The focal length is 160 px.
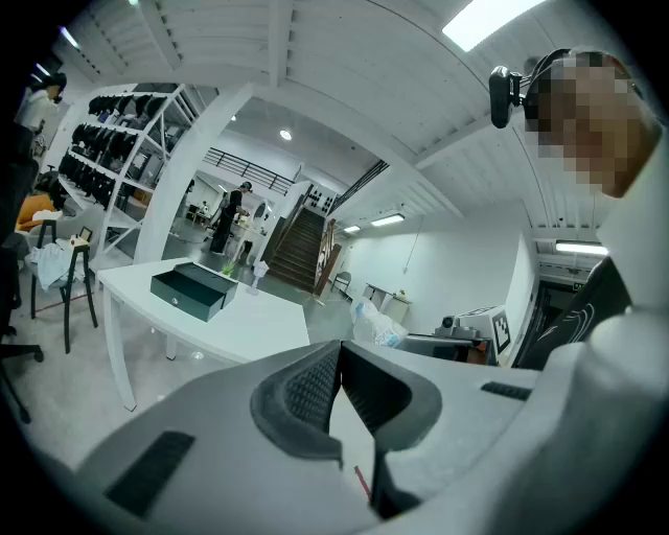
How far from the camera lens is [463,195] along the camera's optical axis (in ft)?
6.297

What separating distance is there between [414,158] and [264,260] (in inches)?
126.62

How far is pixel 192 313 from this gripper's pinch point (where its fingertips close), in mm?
543

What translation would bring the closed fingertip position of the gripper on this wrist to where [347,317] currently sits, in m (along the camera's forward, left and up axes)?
(2.875, -0.209, -0.969)

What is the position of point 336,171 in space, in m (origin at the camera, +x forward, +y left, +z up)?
(6.553, 0.017, 4.224)

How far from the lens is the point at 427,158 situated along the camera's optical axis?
1.481m

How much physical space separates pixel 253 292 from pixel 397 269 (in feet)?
9.884

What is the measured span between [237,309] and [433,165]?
100.93 inches

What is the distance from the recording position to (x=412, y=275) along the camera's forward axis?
2.792m

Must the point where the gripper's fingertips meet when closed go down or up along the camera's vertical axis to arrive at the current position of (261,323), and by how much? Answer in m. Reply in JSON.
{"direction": "down", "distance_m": 0.182}

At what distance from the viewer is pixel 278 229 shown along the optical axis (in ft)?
10.554

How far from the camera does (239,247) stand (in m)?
2.933

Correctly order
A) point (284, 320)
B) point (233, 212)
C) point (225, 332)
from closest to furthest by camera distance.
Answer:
point (225, 332) → point (284, 320) → point (233, 212)

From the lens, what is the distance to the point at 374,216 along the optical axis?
4299 millimetres

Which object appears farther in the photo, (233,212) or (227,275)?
(233,212)

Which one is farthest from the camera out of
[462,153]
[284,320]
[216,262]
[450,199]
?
[216,262]

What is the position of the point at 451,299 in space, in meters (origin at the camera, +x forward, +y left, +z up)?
(1.911, -1.609, -0.487)

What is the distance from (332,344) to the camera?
95 mm

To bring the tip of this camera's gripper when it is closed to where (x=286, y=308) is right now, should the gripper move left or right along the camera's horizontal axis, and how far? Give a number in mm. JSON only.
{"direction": "left", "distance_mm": 283}

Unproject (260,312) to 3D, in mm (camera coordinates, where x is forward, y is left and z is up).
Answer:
(654, 340, -217)

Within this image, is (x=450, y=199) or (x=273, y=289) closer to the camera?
(x=450, y=199)

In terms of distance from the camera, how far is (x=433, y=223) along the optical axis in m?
2.735

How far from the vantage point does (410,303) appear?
7.899 feet

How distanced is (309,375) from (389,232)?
14.233ft

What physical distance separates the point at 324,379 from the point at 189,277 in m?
0.660

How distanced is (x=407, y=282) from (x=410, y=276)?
13.3 centimetres
